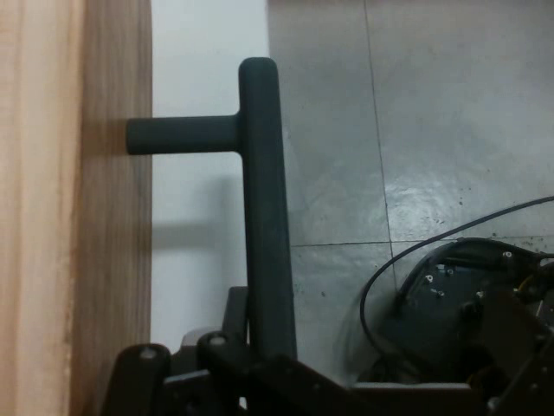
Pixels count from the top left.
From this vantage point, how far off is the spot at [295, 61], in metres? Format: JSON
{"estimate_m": 0.910}
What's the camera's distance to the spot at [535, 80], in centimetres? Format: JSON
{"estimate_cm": 93.2}
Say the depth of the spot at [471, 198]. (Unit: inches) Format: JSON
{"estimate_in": 33.9}
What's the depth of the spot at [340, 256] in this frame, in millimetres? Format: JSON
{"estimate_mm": 824}
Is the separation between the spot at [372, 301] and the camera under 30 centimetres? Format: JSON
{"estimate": false}
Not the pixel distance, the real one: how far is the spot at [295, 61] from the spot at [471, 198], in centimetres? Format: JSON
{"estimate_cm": 37.5}
